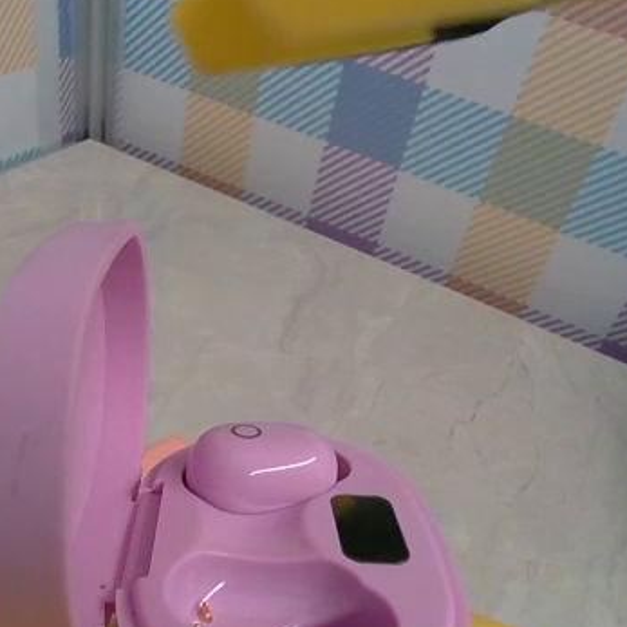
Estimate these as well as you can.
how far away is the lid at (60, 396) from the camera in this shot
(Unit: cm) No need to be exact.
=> 6cm
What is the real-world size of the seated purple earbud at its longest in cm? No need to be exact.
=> 2cm
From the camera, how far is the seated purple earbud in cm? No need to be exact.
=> 9cm
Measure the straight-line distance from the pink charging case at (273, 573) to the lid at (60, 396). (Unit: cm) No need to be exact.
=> 3cm
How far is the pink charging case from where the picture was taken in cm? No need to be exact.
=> 8cm
